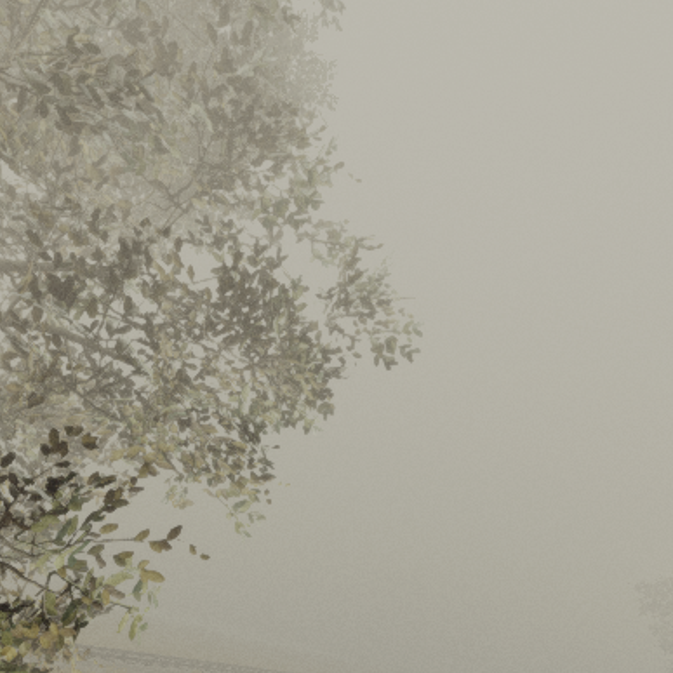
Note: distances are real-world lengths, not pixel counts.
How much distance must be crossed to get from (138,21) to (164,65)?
2.67ft

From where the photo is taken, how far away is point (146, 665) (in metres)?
25.0

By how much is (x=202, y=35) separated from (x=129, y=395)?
7.62 meters

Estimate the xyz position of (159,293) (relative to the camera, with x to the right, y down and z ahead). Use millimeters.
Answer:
(-2121, -487, 6448)

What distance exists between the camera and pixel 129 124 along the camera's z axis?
264 inches

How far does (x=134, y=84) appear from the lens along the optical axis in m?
6.10

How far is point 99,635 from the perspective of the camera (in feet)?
103

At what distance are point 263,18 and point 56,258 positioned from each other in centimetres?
376

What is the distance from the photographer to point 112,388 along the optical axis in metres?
8.49

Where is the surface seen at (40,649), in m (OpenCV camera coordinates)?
(-5.68, 5.99, 9.84)

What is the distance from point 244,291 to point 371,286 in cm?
238

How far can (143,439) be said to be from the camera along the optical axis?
21.9ft

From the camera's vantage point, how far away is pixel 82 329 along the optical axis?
20.3 ft
